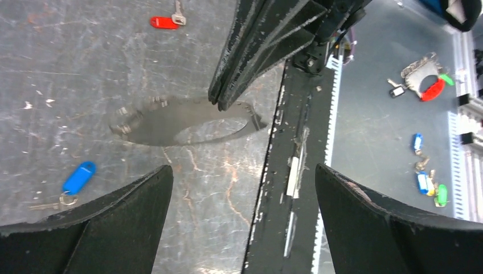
[INFO] the blue tag at pixel (x=82, y=174) lateral position vs fingertips: 21.4cm left.
[INFO] the red key at pixel (x=160, y=22) side relative to gripper (left/right): Left.
[INFO] the blue tag at pixel (x=82, y=174) depth from viewpoint: 32.5cm.
[INFO] end effector advance needed to reach the red key at pixel (x=160, y=22): 34.3cm.
